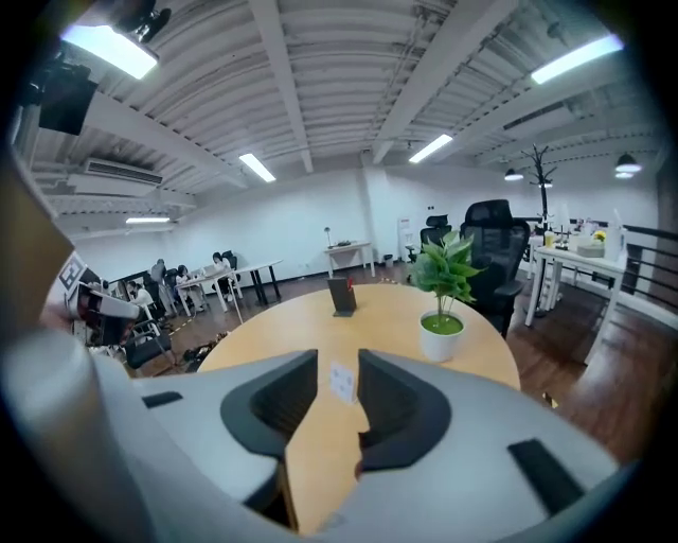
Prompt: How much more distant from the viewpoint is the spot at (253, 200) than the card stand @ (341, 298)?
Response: 10.1 ft

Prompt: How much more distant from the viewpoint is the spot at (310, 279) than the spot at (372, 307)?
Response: 11.3 ft

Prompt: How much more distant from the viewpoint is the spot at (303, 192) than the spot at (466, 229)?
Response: 9.3 ft

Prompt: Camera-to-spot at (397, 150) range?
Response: 11.7 ft

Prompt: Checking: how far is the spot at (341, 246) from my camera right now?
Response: 11.2 ft

